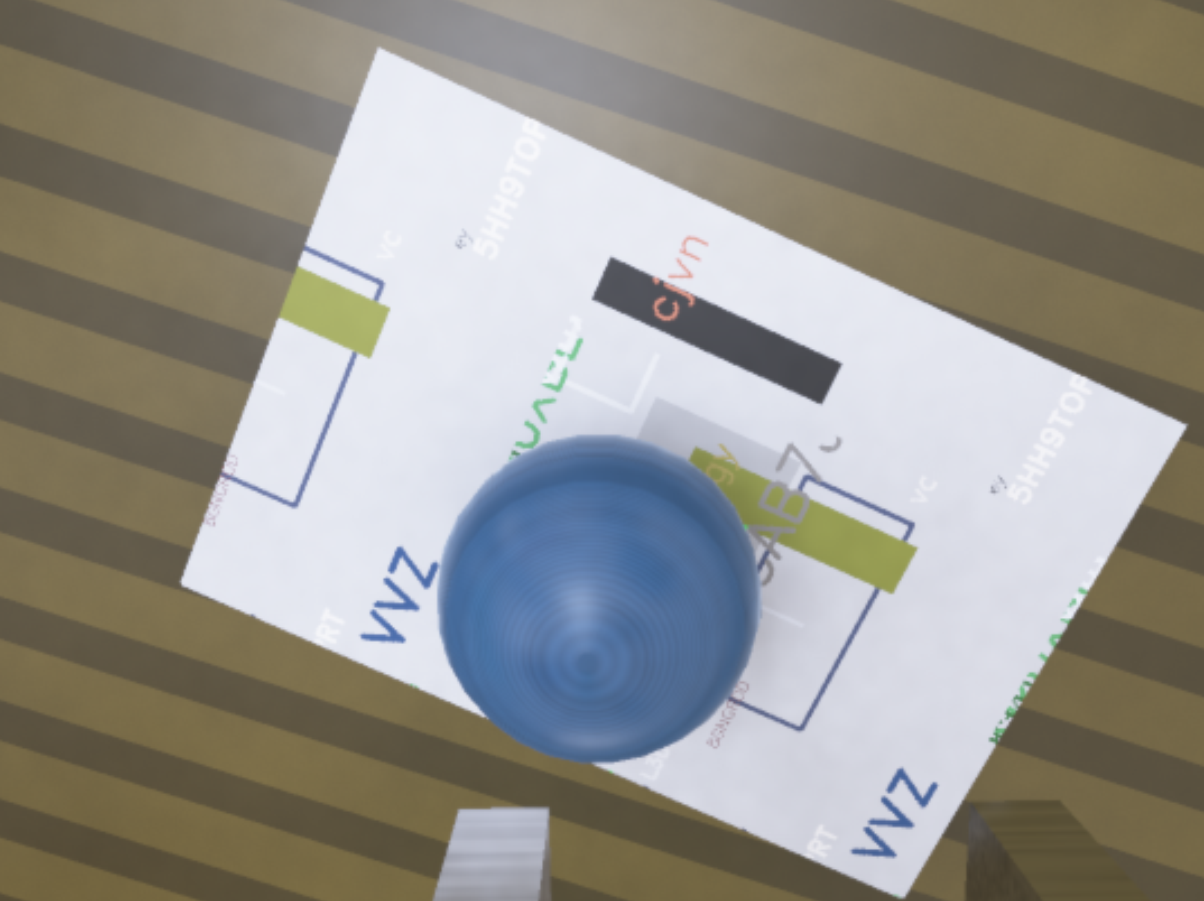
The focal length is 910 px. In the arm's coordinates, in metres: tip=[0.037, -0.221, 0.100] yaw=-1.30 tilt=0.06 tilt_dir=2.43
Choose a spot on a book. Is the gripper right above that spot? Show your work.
Book: pixel (723, 355)
Spot straight below the gripper: (717, 643)
Offset right in the picture ≈ 0.005 m
Offset up in the picture ≈ 0.048 m
Picture right, in the arm's axes = (cos(yaw), sin(yaw)) = (cos(-1.30), sin(-1.30)) = (0.267, -0.964)
Picture up, in the arm's axes = (-sin(yaw), cos(yaw)) = (0.964, 0.267)
Move = offset right × picture right + offset up × picture up = 0.005 × (0.267, -0.964) + 0.048 × (0.964, 0.267) = (0.048, 0.008) m
Goal = tip + move = (0.037, -0.221) + (0.048, 0.008) = (0.085, -0.213) m
Length of the move = √(0.048² + 0.008²) = 0.049 m
Lined up (within 0.02 m)? 0.049 ≥ 0.02, so no
